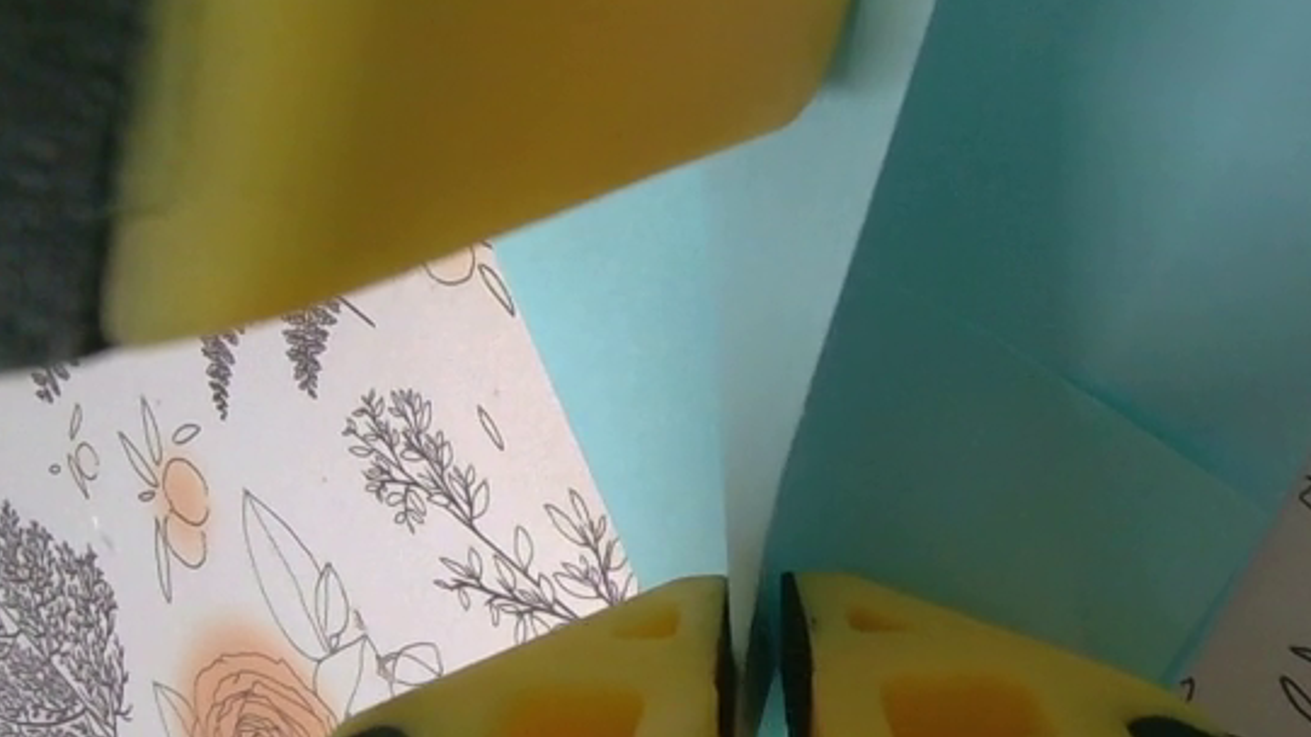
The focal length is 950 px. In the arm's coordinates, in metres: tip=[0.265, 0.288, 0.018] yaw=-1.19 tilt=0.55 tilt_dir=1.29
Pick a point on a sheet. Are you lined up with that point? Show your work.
Sheet: pixel (1132, 163)
Where the gripper would land: (763, 617)
Gap right in the image ≈ 0.033 m
Gap up in the image ≈ 0.044 m
Image right, in the arm's axes = (cos(yaw), sin(yaw)) = (cos(-1.19), sin(-1.19)) = (0.372, -0.928)
Image up, in the arm's axes = (-sin(yaw), cos(yaw)) = (0.928, 0.372)
Move = gap right × image right + gap up × image up = 0.033 × (0.372, -0.928) + 0.044 × (0.928, 0.372) = (0.053, -0.014) m
New position = tip + move = (0.265, 0.288) + (0.053, -0.014) = (0.318, 0.274) m
Distance to move = √(0.053² + (-0.014)²) = 0.055 m
Lined up (within 0.02 m)? 0.055 ≥ 0.02, so no
